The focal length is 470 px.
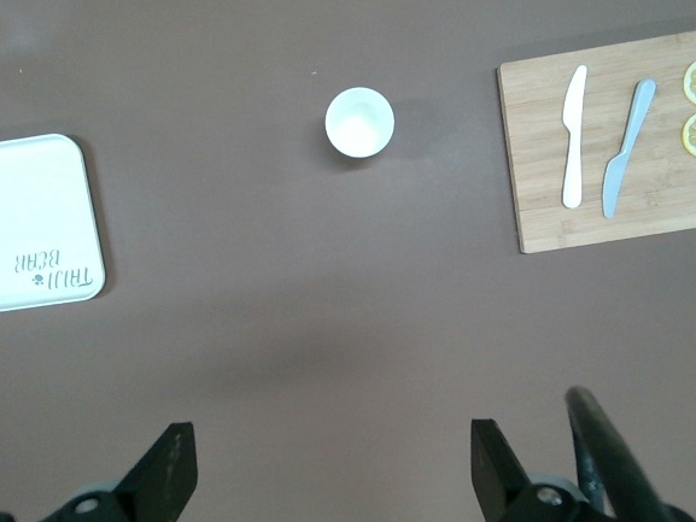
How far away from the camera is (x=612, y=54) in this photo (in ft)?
1.818

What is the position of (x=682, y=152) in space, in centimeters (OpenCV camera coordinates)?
(41.6, -13.5, 56.1)

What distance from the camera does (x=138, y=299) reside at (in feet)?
2.090

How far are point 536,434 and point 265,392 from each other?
370mm

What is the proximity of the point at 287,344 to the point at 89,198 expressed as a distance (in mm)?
325

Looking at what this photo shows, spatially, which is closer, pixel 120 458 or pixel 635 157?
pixel 635 157

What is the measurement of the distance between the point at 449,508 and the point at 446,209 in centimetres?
41.1

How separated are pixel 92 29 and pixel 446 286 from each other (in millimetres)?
566

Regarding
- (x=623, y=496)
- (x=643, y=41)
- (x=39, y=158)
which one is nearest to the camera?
(x=623, y=496)

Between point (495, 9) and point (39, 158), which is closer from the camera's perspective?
point (495, 9)

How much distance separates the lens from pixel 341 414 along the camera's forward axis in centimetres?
63.5

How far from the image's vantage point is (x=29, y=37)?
0.610 metres

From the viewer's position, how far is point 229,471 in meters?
0.653

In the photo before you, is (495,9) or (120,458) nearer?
(495,9)

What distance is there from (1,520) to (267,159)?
1.771 feet

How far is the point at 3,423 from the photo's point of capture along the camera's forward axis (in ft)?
2.189

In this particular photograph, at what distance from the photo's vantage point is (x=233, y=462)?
0.652 meters

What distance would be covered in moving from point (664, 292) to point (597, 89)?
0.275 m

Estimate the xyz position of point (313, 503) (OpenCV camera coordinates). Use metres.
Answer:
(-0.048, 0.337, 0.650)

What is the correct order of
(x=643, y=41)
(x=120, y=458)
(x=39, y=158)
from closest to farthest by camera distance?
1. (x=643, y=41)
2. (x=39, y=158)
3. (x=120, y=458)

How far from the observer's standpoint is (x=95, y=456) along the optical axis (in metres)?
0.664

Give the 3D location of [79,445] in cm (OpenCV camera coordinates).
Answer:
(-37.7, 25.9, 66.4)

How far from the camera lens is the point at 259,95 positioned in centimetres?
59.9
